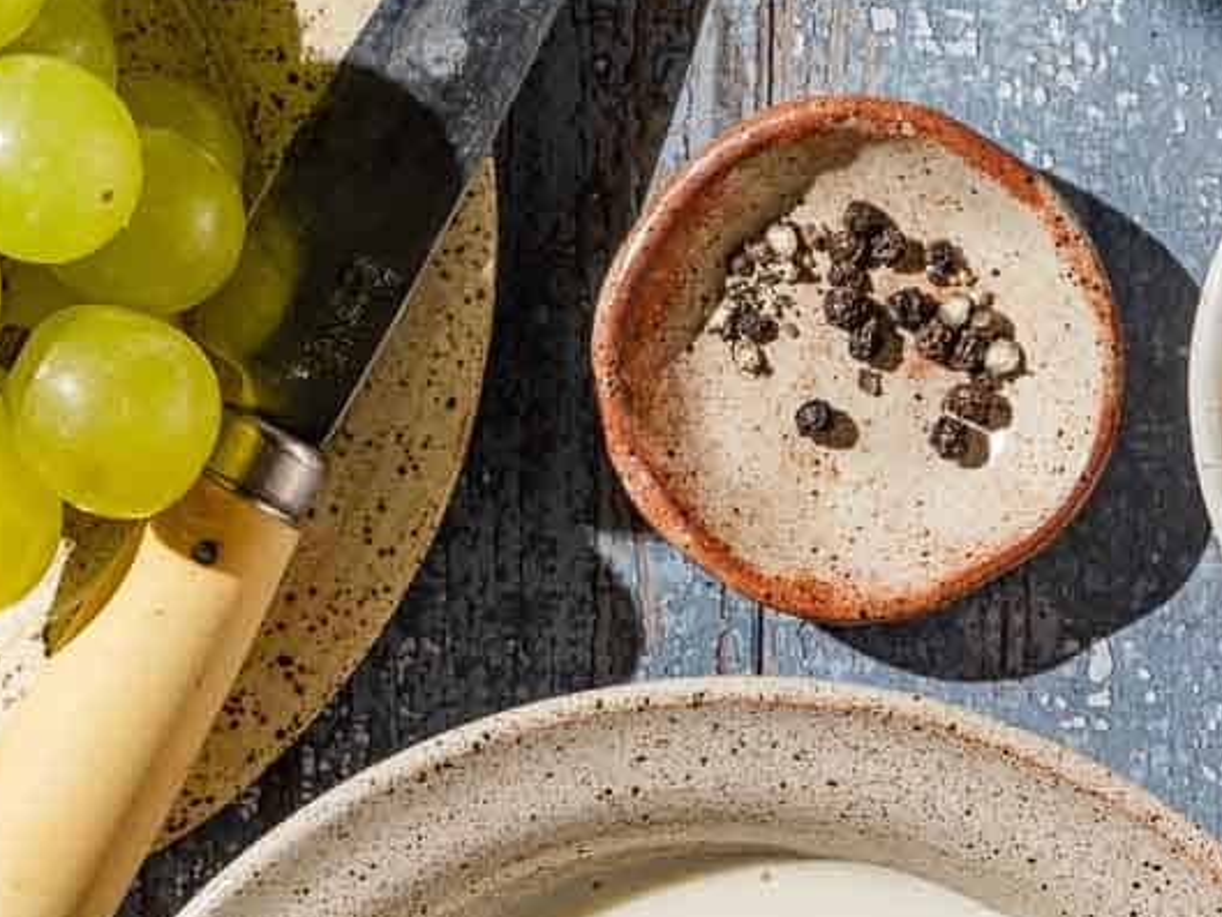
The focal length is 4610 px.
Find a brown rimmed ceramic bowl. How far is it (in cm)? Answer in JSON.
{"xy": [883, 442], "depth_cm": 62.8}
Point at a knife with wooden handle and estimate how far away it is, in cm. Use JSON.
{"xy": [250, 493], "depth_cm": 59.2}
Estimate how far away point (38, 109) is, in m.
0.562
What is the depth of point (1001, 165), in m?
0.616
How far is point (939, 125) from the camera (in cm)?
61.7
